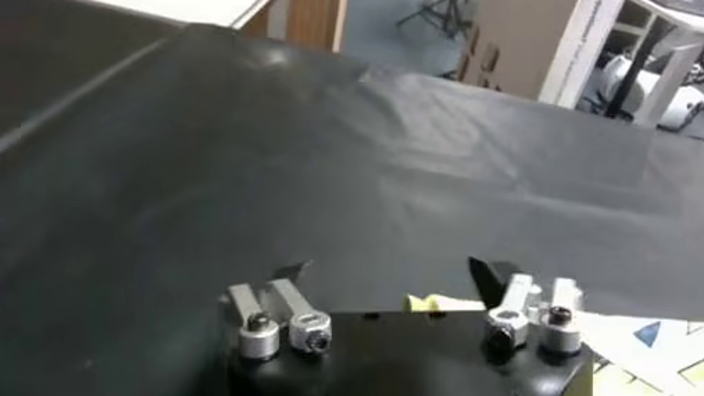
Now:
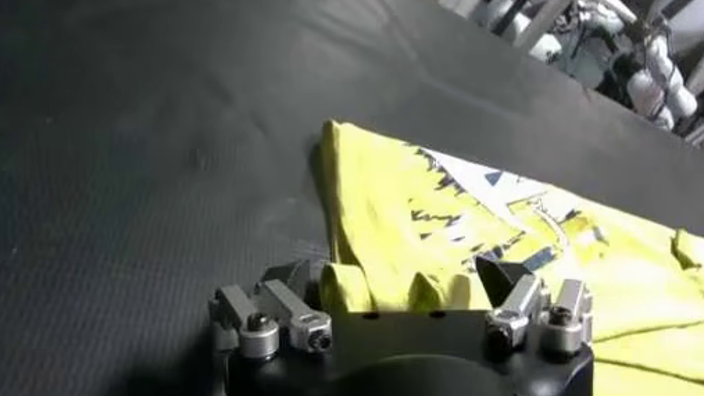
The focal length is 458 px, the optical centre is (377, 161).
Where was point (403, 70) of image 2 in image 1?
[502, 193]
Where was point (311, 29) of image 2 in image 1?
[390, 171]
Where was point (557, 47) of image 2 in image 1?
[699, 97]
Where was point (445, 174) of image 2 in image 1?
hidden
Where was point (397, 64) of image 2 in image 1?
[494, 188]
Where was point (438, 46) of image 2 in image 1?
[542, 152]
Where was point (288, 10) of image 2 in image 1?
[364, 155]
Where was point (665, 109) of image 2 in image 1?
out of view
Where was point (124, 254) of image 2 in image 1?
out of view
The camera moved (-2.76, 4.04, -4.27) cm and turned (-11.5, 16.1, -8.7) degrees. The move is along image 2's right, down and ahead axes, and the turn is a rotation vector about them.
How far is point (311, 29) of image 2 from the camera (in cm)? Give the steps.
In image 1: (390, 171)
Lens distortion: small
Corrected for the turn = (390, 171) rotated by (11.5, -16.1, 8.7) degrees = (263, 68)
Shift in x = 263 - 311 = -48 px
Pixels from centre = 263 - 377 = -114 px
Depth = (focal length * move right - pixels from centre * move ahead) / shift = (458 * (-2.76) - (-114) * (-4.27)) / (-48) = (-1264.08 - 486.78) / (-48) = -1750.86 / (-48) = 36.5 cm
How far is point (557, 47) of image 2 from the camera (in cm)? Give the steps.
In image 1: (699, 97)
Lens distortion: small
Corrected for the turn = (699, 97) rotated by (11.5, -16.1, 8.7) degrees = (554, 52)
Shift in y = 52 - 47 = 5 px, too small to triangulate
Depth ~ 298.1 cm
